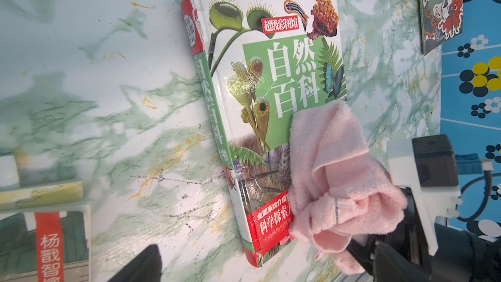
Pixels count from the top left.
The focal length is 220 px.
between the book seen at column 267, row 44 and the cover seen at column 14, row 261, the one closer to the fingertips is the cover.
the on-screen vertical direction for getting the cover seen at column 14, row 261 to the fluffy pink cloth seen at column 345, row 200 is up
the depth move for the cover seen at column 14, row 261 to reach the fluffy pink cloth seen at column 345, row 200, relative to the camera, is farther
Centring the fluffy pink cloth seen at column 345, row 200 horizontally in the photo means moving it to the left.
